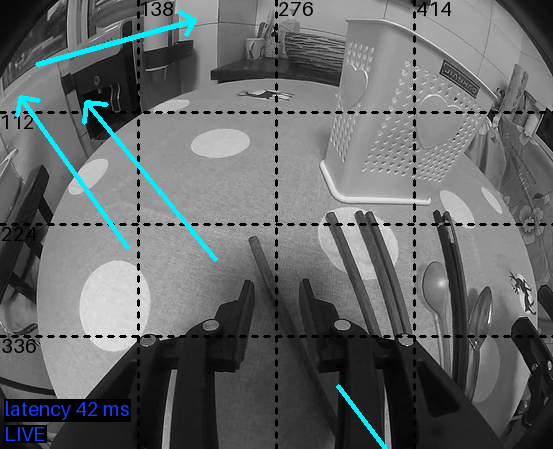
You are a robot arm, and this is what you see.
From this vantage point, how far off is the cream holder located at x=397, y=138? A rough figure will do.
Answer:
129mm
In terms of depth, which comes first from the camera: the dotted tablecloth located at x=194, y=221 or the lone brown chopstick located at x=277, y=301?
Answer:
the lone brown chopstick
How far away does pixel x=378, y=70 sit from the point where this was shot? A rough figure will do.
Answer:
89mm
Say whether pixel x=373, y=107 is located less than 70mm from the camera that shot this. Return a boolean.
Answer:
false
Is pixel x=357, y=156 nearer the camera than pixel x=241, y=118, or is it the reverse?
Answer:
pixel x=357, y=156
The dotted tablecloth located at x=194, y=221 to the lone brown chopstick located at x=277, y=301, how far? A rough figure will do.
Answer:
88mm
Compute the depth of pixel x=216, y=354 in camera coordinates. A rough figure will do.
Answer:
65mm
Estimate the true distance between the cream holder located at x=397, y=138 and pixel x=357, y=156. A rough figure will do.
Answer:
36mm
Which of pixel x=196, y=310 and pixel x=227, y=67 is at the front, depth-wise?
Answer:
pixel x=196, y=310
